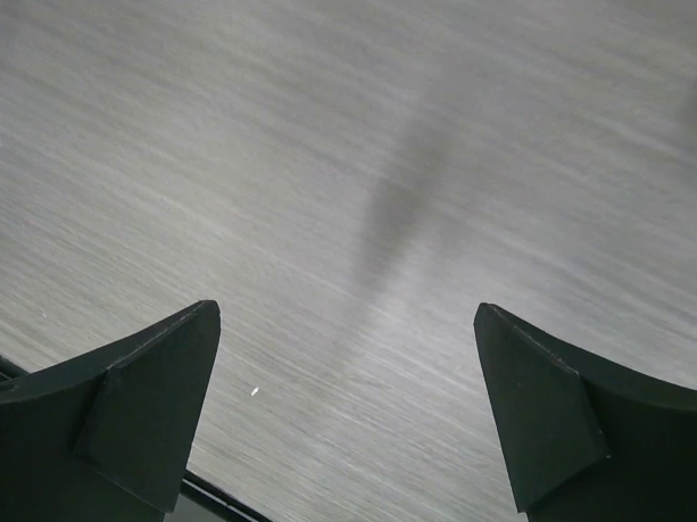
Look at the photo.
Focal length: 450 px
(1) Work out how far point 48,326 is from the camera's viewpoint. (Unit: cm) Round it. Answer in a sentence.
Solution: Point 48,326 sits about 38 cm away.
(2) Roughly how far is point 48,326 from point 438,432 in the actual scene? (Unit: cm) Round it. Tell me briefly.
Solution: Looks like 33 cm.
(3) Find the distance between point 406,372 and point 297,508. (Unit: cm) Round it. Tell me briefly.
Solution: Somewhere around 15 cm.
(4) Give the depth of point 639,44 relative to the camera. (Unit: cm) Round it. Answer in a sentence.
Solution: It's roughly 25 cm from the lens.
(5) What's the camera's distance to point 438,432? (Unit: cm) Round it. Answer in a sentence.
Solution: That's 32 cm.
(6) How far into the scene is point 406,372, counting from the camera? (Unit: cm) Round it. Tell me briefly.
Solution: Depth: 32 cm.
